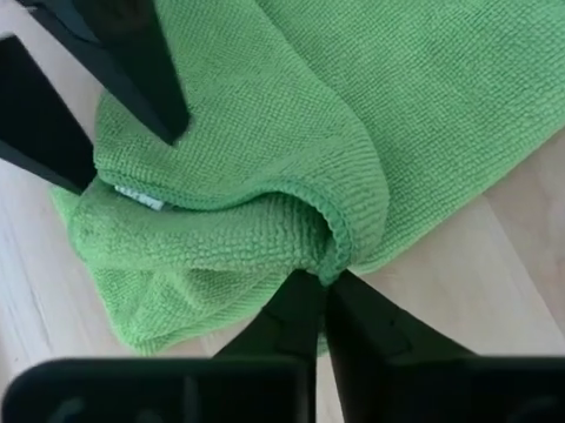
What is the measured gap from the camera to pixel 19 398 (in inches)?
1.42

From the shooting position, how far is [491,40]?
0.416 ft

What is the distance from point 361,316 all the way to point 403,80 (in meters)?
0.105

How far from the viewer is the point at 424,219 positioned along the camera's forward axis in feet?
0.433

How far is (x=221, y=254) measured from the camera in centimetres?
10.6

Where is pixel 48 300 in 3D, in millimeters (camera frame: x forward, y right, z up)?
(217, -134, -51)

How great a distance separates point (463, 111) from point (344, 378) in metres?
0.100

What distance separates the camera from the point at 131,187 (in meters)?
0.130

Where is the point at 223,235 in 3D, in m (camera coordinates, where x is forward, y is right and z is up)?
(0.107, -0.017, -0.007)

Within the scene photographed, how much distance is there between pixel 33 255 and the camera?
0.726ft

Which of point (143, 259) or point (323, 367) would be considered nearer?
point (143, 259)

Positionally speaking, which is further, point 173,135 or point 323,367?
point 323,367

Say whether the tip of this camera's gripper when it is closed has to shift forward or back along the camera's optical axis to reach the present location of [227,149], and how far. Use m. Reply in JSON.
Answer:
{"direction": "forward", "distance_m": 0.024}

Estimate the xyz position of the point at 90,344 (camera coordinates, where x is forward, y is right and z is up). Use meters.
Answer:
(0.205, -0.104, -0.072)

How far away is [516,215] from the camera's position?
5.47 inches

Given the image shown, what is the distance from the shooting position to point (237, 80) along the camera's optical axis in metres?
0.145

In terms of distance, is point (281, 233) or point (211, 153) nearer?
point (281, 233)

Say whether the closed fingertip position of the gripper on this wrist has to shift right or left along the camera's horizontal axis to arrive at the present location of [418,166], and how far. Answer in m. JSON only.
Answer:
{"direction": "right", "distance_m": 0.037}

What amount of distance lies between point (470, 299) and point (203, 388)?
13.5cm

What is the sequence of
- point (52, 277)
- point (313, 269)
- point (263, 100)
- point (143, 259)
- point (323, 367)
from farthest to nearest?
point (52, 277), point (323, 367), point (263, 100), point (143, 259), point (313, 269)

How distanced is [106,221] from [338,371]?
87mm

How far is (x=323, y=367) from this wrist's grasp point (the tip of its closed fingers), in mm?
71

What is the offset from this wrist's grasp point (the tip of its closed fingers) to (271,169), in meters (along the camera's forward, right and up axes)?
(0.007, -0.014, 0.033)

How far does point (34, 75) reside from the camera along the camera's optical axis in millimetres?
148

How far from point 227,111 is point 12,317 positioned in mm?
194

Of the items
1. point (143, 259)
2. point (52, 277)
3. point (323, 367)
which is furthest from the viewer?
point (52, 277)

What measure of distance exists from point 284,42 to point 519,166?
0.102m
